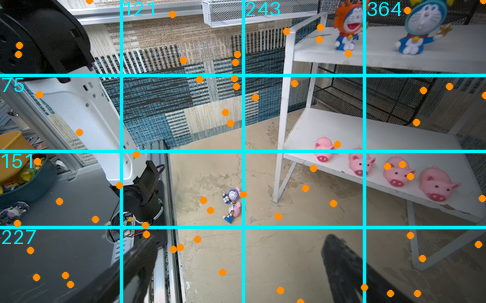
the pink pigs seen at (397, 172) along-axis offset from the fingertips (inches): 5.9
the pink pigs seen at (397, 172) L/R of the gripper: right
